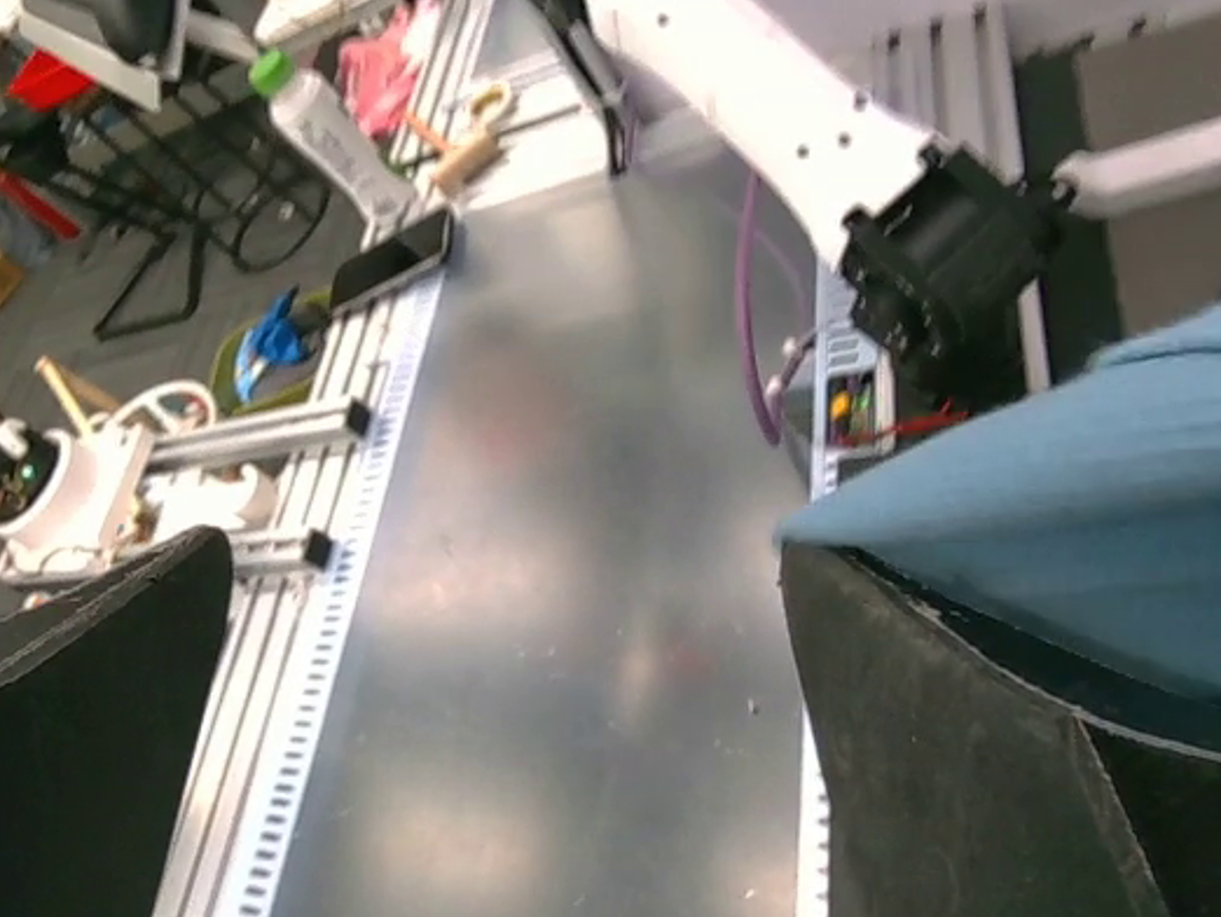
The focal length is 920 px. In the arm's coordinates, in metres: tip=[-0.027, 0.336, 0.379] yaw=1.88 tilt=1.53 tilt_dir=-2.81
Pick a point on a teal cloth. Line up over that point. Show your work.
Teal cloth: pixel (1098, 515)
Going straight down, the gripper lands at: (924, 897)
Offset right in the image ≈ 0.078 m
Offset up in the image ≈ -0.027 m (measured parallel to the ground, though from here the point appears above the landing spot)
Image right, in the arm's axes = (cos(yaw), sin(yaw)) = (cos(1.88), sin(1.88)) = (-0.304, 0.953)
Image up, in the arm's axes = (-sin(yaw), cos(yaw)) = (-0.953, -0.304)
Move = offset right × image right + offset up × image up = 0.078 × (-0.304, 0.953) + (-0.027) × (-0.953, -0.304) = (0.002, 0.083) m
New position = tip + move = (-0.027, 0.336) + (0.002, 0.083) = (-0.025, 0.419) m
Distance to move = √(0.002² + 0.083²) = 0.083 m
Lined up already (within 0.02 m)? 0.083 ≥ 0.02, so no
